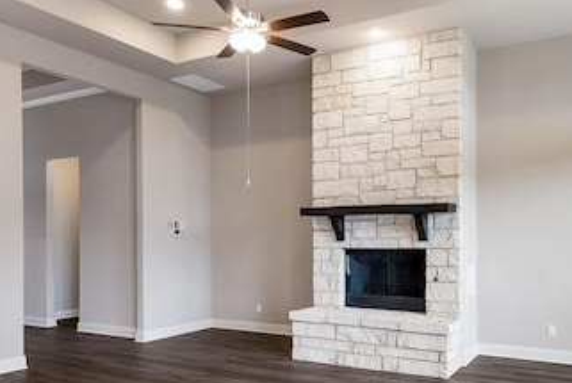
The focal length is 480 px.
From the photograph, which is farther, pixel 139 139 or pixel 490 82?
pixel 139 139

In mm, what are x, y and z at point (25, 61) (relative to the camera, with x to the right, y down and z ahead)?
(-2558, -1277, 5567)

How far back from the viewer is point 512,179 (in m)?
4.81

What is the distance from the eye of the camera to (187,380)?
4.49m

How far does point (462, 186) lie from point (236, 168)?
3546 millimetres

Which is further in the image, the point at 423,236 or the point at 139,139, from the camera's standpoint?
the point at 139,139

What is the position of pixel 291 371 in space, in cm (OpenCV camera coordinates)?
(8, 178, 462)

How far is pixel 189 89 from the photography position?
725 cm

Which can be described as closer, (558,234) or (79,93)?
(558,234)

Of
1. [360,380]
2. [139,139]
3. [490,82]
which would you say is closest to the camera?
[360,380]

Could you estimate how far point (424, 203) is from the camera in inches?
179

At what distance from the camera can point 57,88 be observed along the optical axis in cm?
731

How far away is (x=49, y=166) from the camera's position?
8.03 m

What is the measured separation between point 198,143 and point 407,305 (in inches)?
156

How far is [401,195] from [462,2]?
186cm

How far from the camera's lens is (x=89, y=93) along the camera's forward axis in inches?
296

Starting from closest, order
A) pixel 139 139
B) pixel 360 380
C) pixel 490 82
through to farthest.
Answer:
pixel 360 380 < pixel 490 82 < pixel 139 139

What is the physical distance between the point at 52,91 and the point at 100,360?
3955 mm

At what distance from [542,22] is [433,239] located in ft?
7.66

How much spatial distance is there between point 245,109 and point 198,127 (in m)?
0.75

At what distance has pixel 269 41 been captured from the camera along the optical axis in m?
3.91

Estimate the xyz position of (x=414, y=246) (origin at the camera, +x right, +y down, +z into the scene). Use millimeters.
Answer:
(1342, 576, 4759)

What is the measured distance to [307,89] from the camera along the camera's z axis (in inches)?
255
